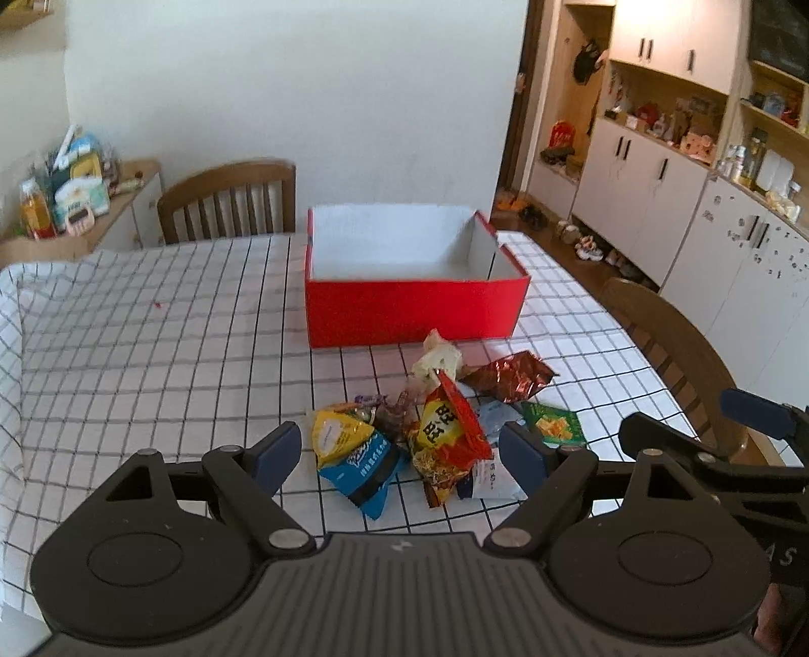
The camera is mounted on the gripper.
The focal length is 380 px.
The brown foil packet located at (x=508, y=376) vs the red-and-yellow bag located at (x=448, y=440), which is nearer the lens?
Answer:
The red-and-yellow bag
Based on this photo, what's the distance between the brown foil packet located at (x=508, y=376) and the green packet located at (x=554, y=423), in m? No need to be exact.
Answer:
0.07 m
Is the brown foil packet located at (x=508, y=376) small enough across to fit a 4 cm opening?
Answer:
No
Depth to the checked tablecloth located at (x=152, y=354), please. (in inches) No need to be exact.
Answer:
17 in
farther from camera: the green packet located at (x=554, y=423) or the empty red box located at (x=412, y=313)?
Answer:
The empty red box
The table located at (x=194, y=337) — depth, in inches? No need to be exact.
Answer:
19 in
